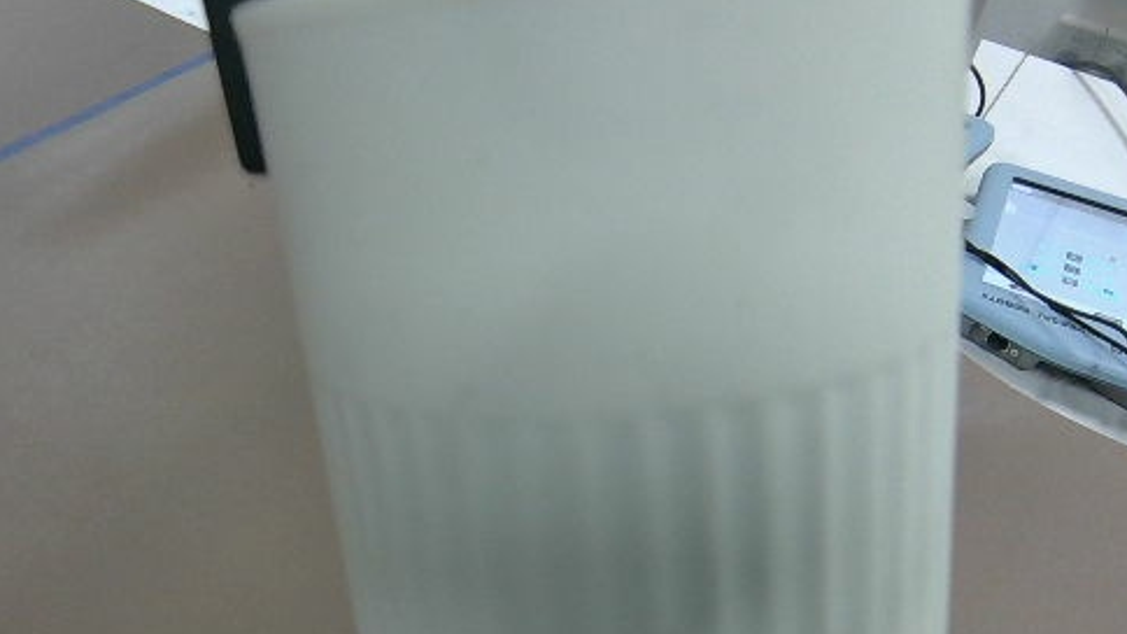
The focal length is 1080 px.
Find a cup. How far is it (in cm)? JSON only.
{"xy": [615, 192], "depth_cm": 13.2}
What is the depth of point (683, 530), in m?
0.148
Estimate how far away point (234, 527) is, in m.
0.424
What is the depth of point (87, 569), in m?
0.403
